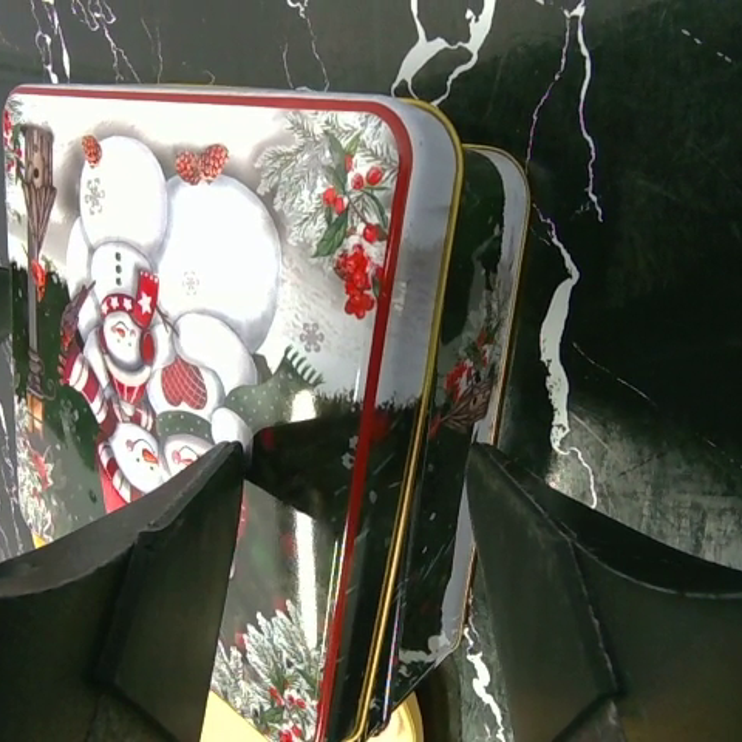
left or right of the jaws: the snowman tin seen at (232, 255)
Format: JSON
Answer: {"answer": "left"}
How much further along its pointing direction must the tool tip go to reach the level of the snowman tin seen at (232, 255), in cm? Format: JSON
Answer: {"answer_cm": 3.1}
